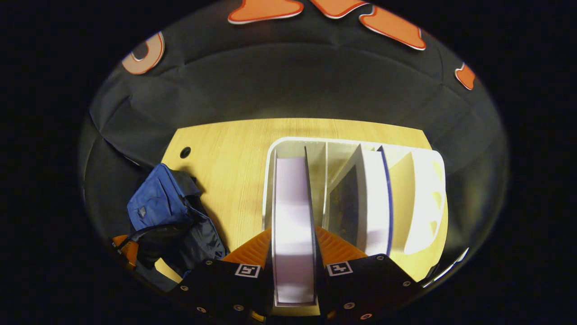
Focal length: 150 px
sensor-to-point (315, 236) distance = 4.5 in
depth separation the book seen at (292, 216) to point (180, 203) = 5.0 in
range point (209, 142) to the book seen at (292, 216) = 17.7 in
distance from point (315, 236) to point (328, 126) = 15.9 in
